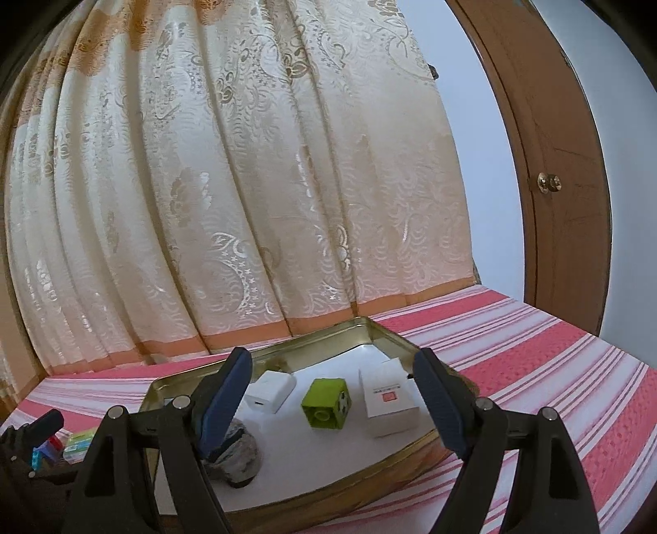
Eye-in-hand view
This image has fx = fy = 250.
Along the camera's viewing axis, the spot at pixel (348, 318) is 0.425m out.
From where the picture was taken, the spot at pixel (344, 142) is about 0.319m away.
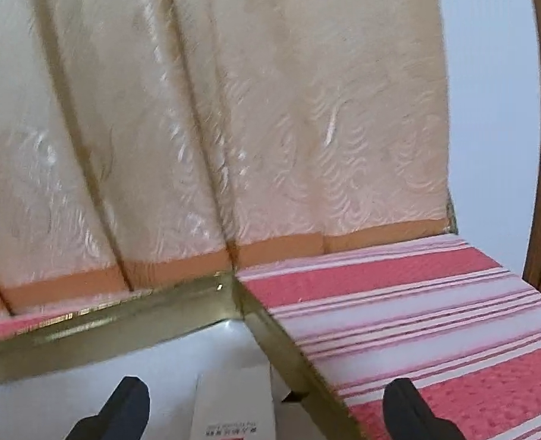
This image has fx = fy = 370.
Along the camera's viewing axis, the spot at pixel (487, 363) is 0.208m out.
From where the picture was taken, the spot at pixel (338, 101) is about 0.324m away.
